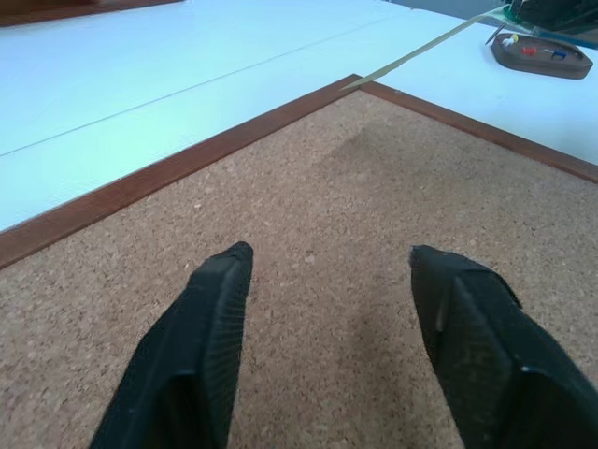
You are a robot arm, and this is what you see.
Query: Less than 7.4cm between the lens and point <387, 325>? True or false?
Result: False
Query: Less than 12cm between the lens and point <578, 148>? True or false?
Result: False
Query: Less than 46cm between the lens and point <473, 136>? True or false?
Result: True
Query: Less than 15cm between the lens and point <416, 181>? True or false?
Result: False
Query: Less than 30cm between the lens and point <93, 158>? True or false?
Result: True
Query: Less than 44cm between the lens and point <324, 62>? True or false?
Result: True
